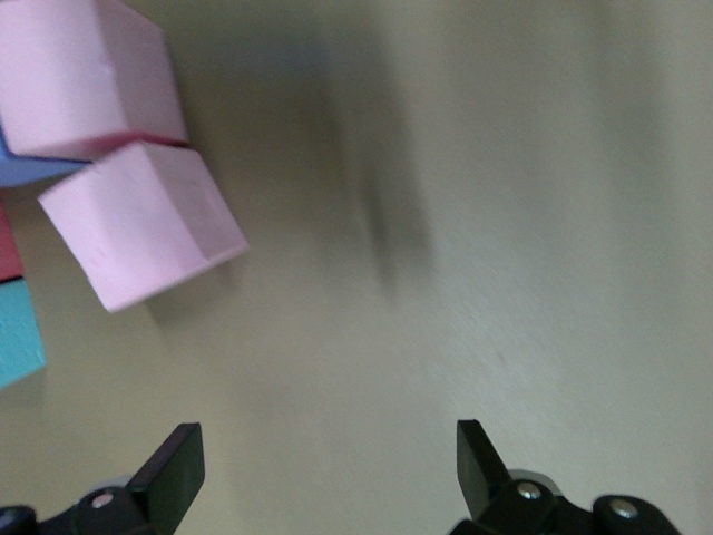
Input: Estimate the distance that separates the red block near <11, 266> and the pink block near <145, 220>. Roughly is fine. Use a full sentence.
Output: A string stretched from the red block near <11, 266> to the pink block near <145, 220> would measure 14 cm.
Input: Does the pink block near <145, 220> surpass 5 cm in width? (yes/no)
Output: Yes
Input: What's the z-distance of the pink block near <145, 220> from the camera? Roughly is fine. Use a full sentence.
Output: The image puts the pink block near <145, 220> at a depth of 19 cm.
